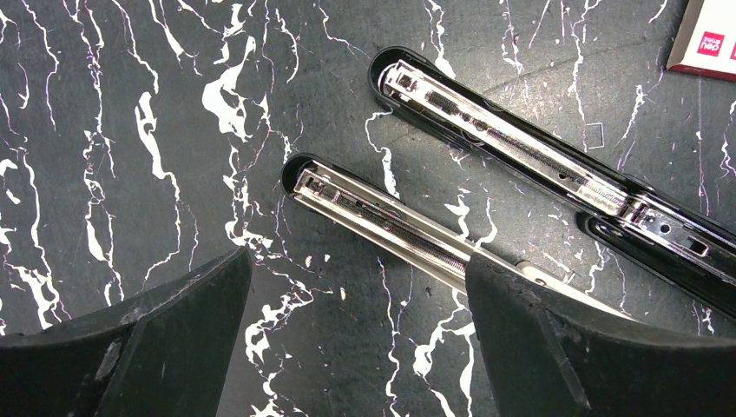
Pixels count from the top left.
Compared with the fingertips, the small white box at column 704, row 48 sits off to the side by 6.4 inches to the right.
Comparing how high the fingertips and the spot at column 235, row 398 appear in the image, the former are higher.
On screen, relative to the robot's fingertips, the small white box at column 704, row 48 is higher.
